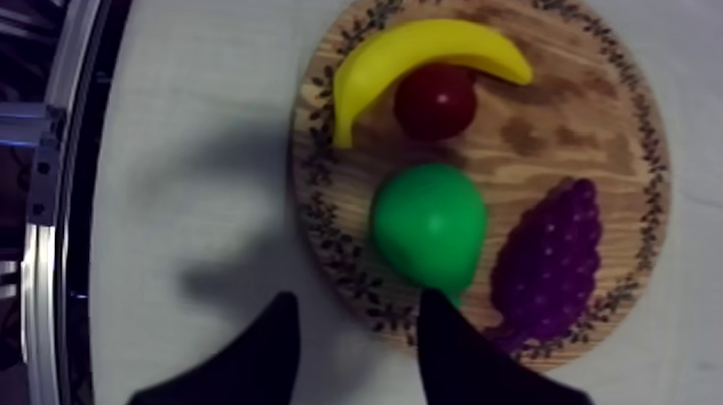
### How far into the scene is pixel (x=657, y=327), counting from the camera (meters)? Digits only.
0.304

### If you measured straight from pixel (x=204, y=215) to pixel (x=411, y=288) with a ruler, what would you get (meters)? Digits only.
0.134

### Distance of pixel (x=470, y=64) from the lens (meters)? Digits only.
0.271

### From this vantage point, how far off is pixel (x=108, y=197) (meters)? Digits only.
0.252

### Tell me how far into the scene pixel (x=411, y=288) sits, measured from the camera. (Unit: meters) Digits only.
0.267

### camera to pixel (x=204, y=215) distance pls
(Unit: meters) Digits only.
0.261

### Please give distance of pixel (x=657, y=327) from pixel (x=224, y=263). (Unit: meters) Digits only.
0.341

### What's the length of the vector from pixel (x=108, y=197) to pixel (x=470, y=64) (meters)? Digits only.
0.248

